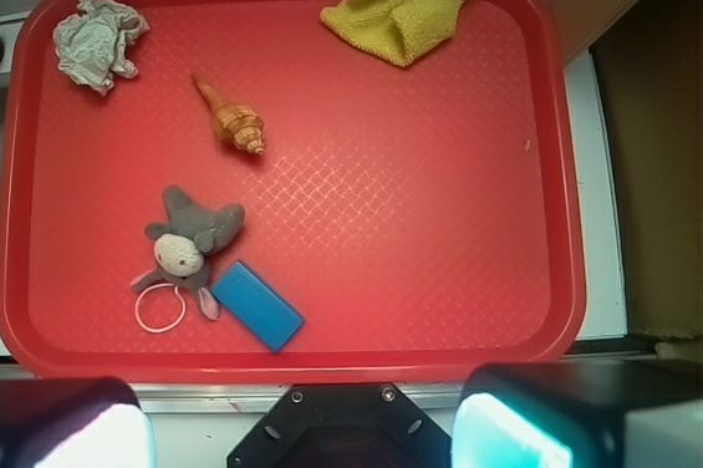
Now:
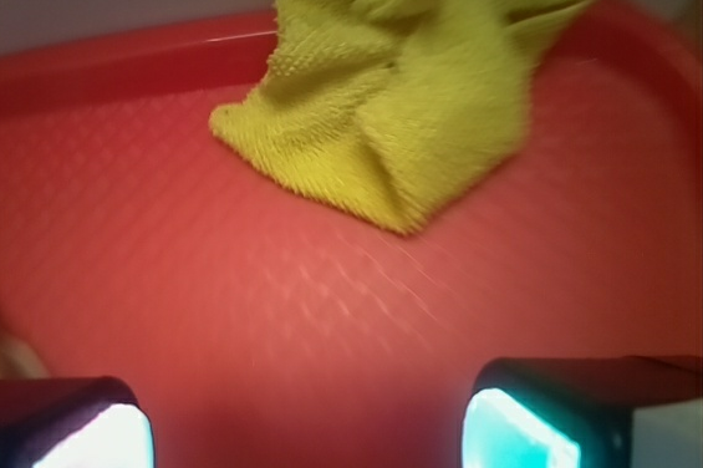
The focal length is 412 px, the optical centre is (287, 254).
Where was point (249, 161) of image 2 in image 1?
[337, 33]
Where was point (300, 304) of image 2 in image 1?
[360, 95]
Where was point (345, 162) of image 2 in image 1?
[381, 35]
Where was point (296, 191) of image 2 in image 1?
[359, 47]
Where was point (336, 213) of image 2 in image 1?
[376, 59]
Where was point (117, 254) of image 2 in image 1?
[273, 72]
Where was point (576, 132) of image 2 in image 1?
[479, 33]
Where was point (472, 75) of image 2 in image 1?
[436, 1]
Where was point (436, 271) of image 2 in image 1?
[417, 84]
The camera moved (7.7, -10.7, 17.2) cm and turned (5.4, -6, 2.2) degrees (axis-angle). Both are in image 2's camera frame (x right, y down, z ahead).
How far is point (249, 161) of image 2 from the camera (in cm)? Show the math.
Same point in image 1: (337, 33)
Lens distortion: small
Without the rotation = (337, 33) rotated by (-5.4, 6, -2.2) degrees = (371, 75)
Parallax in x = 371 - 249 = 122 px
Pixels from centre = 371 - 287 = 84 px
Depth = (focal length * move right - pixels from centre * move ahead) / parallax = (412 * 7.7 - 84 * 17.2) / 122 = (3172.4 - 1444.8) / 122 = 1727.6 / 122 = 14.2 cm
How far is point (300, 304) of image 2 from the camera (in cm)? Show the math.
Same point in image 1: (360, 95)
Lens distortion: small
Without the rotation = (360, 95) rotated by (-5.4, 6, -2.2) degrees = (397, 132)
Parallax in y = 132 - 304 = -172 px
Pixels from centre = 132 - 254 = -122 px
Depth = (focal length * move down - pixels from centre * move ahead) / parallax = (412 * (-10.7) - (-122) * 17.2) / (-172) = (-4408.4 - (-2098.4)) / (-172) = -2310 / (-172) = 13.4 cm
